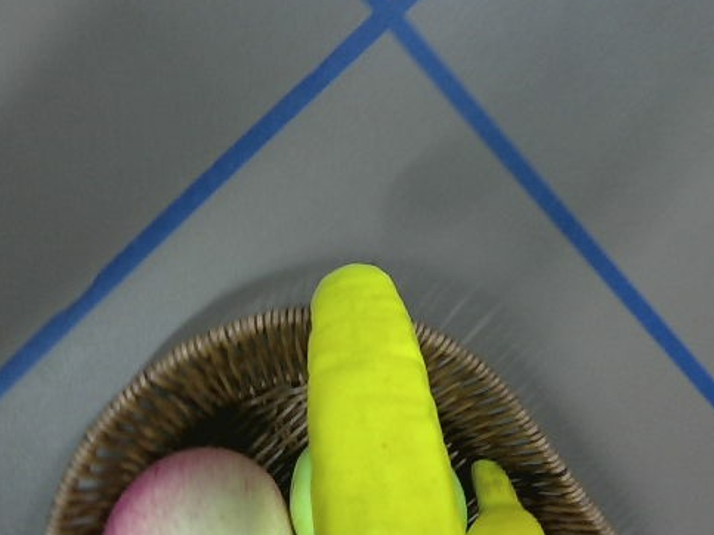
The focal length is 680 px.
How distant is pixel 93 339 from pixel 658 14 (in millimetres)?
328

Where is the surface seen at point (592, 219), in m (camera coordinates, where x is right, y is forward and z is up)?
(0.121, 0.352, 0.025)

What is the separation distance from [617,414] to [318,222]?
186 millimetres

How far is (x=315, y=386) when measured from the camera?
18.8 cm

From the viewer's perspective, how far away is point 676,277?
360mm

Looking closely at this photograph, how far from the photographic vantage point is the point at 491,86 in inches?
13.45

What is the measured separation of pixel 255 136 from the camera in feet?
1.08

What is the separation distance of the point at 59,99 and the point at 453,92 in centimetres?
19.1

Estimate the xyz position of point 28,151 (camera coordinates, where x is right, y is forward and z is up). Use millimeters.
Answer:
(-156, 319, 55)

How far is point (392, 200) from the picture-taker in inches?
13.36

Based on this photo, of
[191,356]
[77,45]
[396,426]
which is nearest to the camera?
[396,426]

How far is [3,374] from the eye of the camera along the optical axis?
326 millimetres

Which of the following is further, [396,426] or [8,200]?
[8,200]

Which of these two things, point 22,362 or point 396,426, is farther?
point 22,362

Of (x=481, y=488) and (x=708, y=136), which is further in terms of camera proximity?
(x=708, y=136)

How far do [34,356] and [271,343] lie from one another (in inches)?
4.72

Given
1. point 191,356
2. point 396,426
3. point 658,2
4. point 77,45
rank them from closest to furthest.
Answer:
point 396,426 → point 191,356 → point 77,45 → point 658,2

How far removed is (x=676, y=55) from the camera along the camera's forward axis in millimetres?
351

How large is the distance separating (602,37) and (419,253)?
145mm

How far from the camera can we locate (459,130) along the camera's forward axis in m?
0.34

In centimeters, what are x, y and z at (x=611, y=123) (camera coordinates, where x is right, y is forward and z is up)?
(13.0, 35.0, 7.4)

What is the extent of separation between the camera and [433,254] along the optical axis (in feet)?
1.13

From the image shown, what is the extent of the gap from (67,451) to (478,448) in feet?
0.66
